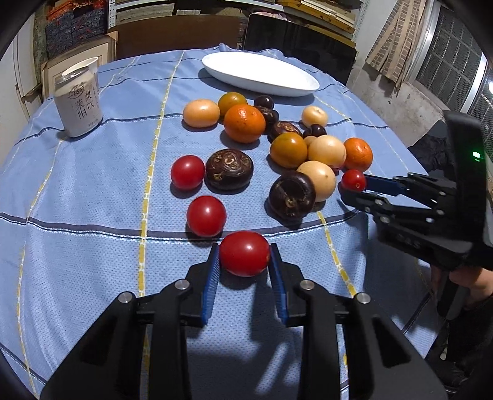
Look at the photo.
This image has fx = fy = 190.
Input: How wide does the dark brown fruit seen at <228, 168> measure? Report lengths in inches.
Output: Roughly 1.6 inches
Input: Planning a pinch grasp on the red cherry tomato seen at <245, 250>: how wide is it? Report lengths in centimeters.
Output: Roughly 3.0 centimeters
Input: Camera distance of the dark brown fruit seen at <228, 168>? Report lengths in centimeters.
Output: Roughly 15.8 centimeters
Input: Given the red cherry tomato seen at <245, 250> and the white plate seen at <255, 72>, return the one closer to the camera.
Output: The red cherry tomato
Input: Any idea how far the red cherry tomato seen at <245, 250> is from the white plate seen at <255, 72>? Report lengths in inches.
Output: Roughly 16.8 inches
